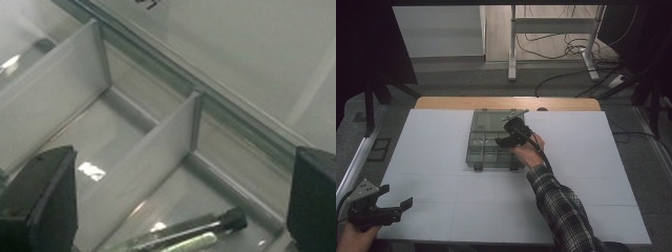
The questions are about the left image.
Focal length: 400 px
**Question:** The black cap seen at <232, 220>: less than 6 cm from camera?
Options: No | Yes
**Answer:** No

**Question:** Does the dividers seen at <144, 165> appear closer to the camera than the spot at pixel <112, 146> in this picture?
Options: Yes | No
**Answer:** Yes

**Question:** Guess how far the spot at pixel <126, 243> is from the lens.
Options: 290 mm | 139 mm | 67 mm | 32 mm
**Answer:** 139 mm

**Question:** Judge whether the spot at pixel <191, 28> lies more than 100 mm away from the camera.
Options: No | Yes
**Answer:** Yes

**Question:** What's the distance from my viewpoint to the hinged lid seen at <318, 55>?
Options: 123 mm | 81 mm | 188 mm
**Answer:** 188 mm

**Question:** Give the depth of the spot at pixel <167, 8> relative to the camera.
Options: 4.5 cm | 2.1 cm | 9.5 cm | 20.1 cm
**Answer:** 20.1 cm

